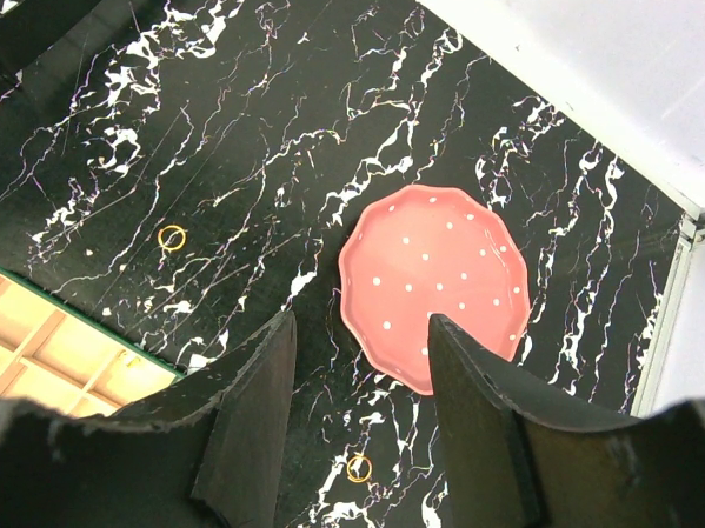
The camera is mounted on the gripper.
(1) Determine whether the point at x=405, y=331 or the point at x=637, y=121 is closer to the camera.
Solution: the point at x=405, y=331
(2) What is the direct line distance between the point at x=637, y=121 and the point at x=545, y=138?
Solution: roughly 5.0 in
(3) which one is more distant the point at x=337, y=314 or the point at x=474, y=17
Solution: the point at x=474, y=17
(4) Would you say the point at x=94, y=168 lies more than 7.6 in from where the camera is? Yes or no?
Solution: yes
(5) Tell me whether the point at x=545, y=138 is closer to the camera than the point at x=657, y=479. Yes or no?
Solution: no
